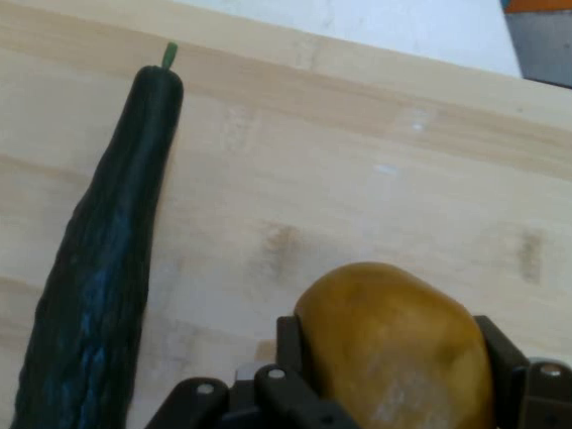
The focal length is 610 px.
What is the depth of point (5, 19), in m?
0.268
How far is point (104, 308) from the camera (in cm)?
19.2
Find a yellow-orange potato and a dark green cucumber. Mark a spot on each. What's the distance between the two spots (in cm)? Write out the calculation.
Yellow-orange potato: pixel (395, 354), depth ~ 14.8 cm
Dark green cucumber: pixel (89, 302), depth ~ 19.1 cm
Offset in the image plane ~ 8.7 cm
Depth offset = 19.1 - 14.8 = 4.3 cm
Distance = sqrt(offset in the image plane**2 + depth offset**2) = sqrt(8.7**2 + 4.3**2) = 9.7 cm
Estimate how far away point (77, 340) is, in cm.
18.6
